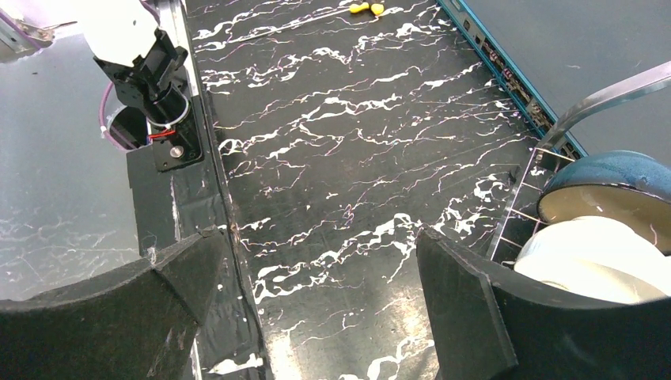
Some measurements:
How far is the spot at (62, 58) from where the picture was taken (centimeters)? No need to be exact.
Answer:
Roughly 61 cm from the viewpoint.
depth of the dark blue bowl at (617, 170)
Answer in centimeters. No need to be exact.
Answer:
Its depth is about 30 cm.
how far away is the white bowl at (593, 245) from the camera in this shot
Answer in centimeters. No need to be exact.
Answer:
Its depth is about 27 cm.
